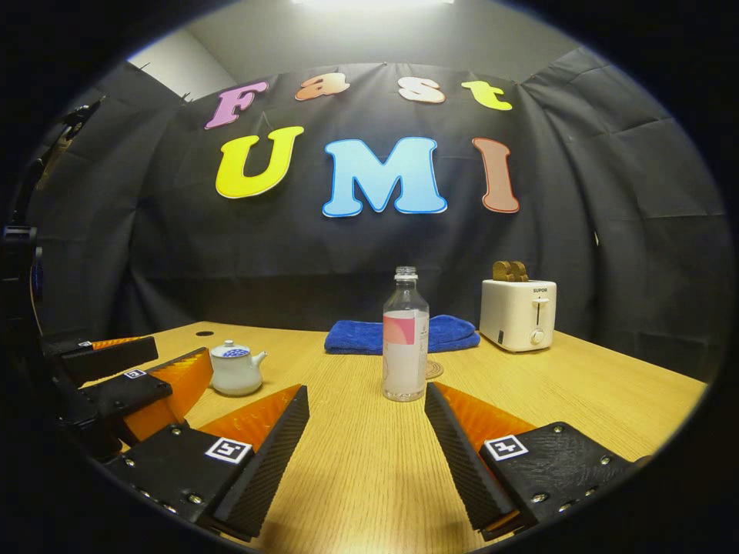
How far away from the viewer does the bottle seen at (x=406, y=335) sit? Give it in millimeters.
277
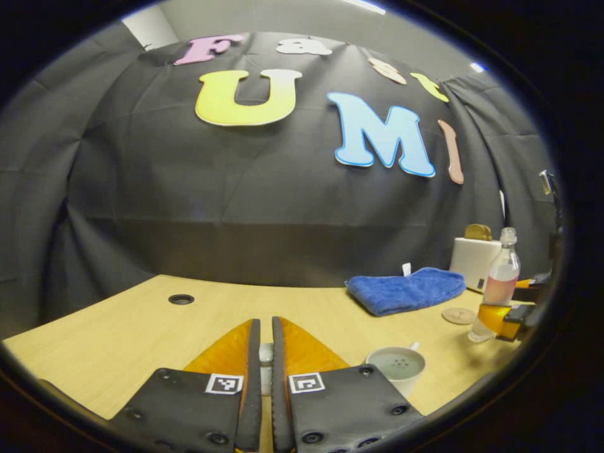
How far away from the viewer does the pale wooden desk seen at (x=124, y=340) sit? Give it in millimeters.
156
